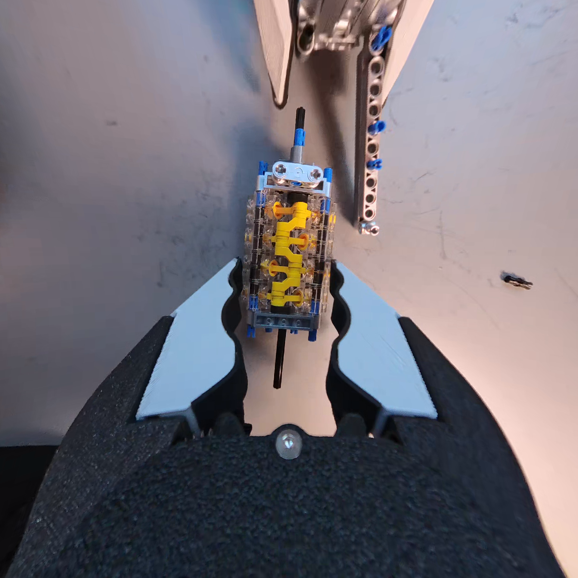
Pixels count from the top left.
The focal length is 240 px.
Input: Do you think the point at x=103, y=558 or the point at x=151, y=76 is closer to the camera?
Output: The point at x=103, y=558.
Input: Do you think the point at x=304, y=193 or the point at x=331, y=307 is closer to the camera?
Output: The point at x=304, y=193.
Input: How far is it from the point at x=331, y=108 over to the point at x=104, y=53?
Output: 0.136 m.
